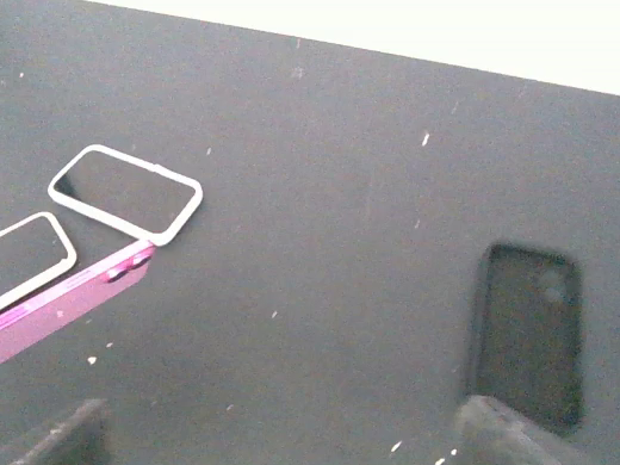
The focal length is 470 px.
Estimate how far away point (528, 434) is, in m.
0.08
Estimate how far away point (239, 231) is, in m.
0.44
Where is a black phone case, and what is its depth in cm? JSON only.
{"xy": [527, 330], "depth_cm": 36.4}
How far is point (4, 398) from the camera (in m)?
0.37
